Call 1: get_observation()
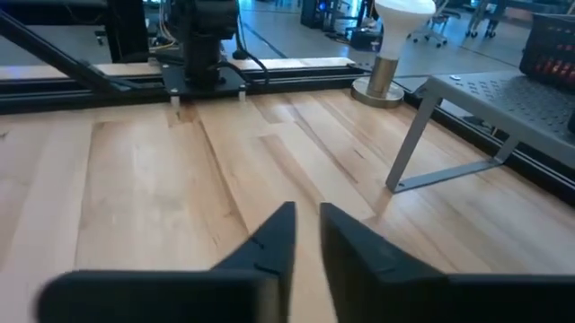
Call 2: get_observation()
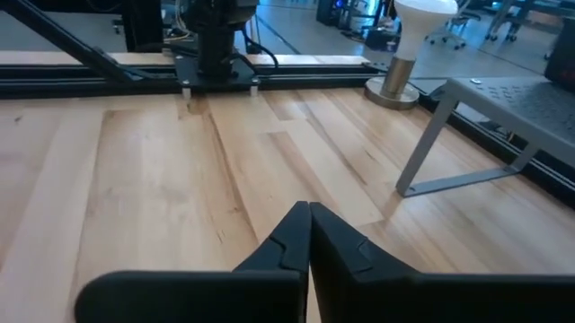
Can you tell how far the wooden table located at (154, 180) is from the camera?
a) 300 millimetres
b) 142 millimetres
a
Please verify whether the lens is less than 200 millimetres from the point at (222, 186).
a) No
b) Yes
a
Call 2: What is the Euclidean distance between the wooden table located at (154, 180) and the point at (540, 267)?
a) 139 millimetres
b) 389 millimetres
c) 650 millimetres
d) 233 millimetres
b
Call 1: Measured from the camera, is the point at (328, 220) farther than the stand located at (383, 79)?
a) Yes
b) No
b
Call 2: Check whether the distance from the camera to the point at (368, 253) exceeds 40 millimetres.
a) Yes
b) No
a
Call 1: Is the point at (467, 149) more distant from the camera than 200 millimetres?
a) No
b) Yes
b
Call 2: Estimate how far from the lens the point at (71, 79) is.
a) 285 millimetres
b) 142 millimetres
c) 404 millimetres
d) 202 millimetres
c
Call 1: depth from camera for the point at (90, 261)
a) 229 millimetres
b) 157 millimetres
a
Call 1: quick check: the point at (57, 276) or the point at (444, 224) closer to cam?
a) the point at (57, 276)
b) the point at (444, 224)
a
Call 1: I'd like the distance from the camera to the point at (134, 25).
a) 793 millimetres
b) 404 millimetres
a
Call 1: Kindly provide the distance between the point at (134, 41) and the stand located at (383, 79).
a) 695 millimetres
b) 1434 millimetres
a
